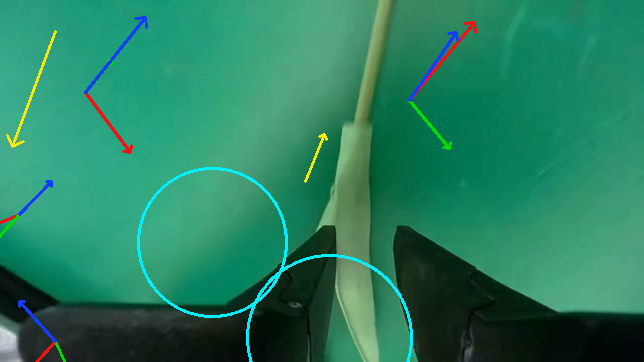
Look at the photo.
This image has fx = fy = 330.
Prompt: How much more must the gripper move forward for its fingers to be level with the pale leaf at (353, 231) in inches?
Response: 0.8

